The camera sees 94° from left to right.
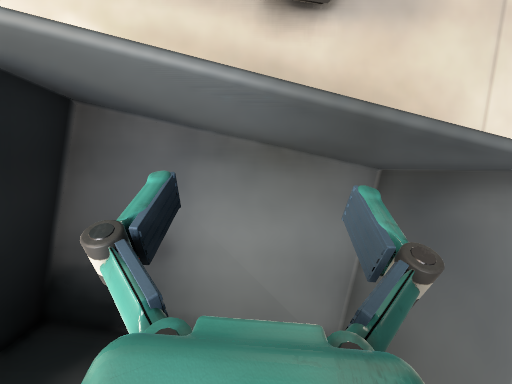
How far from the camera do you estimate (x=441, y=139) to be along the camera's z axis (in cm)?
13.7

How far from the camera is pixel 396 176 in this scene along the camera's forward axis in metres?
0.294

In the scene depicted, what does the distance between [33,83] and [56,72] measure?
0.309 feet

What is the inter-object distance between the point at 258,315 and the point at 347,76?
13.83 inches

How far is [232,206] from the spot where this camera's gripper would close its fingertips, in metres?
0.183

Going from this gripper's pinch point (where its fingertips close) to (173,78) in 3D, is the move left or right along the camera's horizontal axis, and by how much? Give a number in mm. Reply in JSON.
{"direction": "left", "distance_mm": 49}

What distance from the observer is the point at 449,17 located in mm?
325

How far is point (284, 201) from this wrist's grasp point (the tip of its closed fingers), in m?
0.188

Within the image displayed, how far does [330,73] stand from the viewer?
1.041ft

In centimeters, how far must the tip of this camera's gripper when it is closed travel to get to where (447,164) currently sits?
17.7

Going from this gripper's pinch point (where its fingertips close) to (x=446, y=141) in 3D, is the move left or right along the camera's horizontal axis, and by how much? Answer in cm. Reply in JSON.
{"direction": "right", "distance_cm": 10.8}

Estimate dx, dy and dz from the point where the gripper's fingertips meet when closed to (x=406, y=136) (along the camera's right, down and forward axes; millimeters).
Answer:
(89, -36, 10)

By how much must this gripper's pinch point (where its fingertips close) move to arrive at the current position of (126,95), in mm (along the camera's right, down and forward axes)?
(-112, -83, 62)

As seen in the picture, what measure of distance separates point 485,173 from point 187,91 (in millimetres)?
237

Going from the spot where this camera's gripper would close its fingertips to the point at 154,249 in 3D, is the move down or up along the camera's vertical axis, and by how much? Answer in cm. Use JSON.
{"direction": "down", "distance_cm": 2.5}

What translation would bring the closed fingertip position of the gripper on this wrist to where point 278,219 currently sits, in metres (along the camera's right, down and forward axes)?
(0.027, 0.036, 0.186)

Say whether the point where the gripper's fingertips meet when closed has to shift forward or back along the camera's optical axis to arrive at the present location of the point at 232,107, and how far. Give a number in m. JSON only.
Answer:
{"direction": "forward", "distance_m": 0.028}

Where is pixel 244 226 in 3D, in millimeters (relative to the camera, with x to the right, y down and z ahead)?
(-15, 46, 319)

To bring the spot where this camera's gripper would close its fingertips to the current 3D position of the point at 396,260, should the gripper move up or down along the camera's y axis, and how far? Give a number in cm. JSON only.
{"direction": "down", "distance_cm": 2.5}

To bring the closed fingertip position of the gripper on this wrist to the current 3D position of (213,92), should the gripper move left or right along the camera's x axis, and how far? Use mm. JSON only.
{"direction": "left", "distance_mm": 29}
